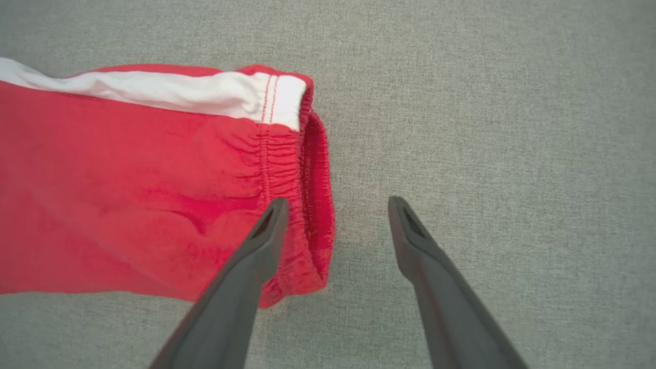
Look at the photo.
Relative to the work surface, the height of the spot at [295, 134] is 5.9 centimetres.
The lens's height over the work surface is 16.7 centimetres.
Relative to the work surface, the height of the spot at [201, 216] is 4.2 centimetres.
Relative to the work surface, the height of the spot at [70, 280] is 1.8 centimetres.
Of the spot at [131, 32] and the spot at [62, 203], the spot at [62, 203] is higher.
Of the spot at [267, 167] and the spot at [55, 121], the spot at [55, 121] is lower.
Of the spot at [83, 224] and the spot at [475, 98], the spot at [83, 224] is higher.
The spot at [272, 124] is 6.0 centimetres above the work surface.
